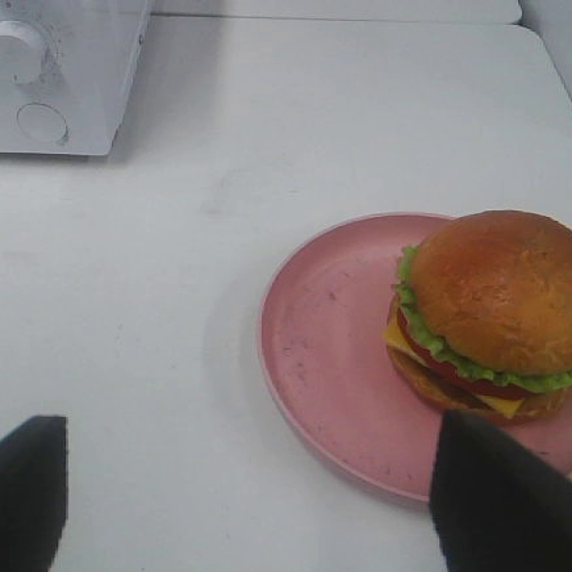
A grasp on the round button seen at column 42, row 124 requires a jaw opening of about 35 mm.
